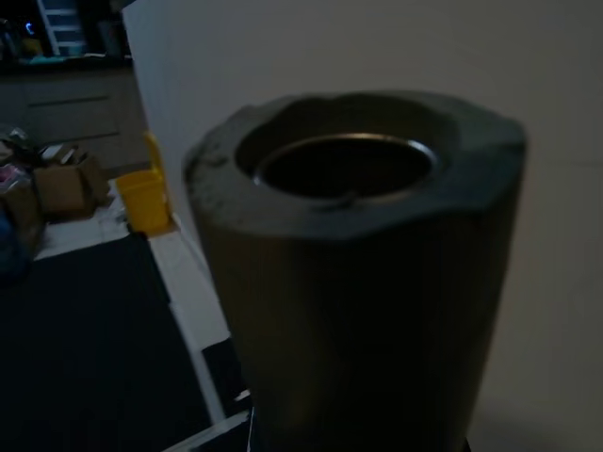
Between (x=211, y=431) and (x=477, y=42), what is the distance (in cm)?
95.3

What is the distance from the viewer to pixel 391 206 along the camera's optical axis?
0.062 metres

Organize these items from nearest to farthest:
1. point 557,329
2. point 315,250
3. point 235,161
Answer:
1. point 315,250
2. point 235,161
3. point 557,329

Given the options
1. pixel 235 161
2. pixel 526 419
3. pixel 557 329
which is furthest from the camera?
pixel 526 419

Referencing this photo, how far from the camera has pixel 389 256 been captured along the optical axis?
6.0cm

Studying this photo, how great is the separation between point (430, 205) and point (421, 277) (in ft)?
0.039

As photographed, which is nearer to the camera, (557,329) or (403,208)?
(403,208)

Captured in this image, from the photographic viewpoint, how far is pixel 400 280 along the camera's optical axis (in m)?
0.062

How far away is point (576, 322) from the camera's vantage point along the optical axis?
309mm

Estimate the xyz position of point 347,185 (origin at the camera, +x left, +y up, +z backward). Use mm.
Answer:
(-11, 9, -94)

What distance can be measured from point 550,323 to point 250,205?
0.353 m

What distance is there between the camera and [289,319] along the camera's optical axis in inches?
2.59

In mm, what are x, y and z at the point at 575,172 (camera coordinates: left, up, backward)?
(-198, 36, -278)

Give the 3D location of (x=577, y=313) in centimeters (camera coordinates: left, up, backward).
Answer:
(-21.9, -7.2, -30.7)

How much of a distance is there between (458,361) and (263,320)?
0.042 metres

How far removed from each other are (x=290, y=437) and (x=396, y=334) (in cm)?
3.8

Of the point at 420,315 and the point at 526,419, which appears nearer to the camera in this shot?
the point at 420,315

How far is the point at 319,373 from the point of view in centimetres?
7.0

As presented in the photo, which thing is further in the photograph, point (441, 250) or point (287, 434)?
point (287, 434)

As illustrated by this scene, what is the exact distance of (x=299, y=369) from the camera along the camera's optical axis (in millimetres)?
71

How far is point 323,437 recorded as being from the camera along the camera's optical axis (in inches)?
3.13

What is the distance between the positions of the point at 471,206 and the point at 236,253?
0.140 ft

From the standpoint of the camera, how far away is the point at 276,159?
8.6cm
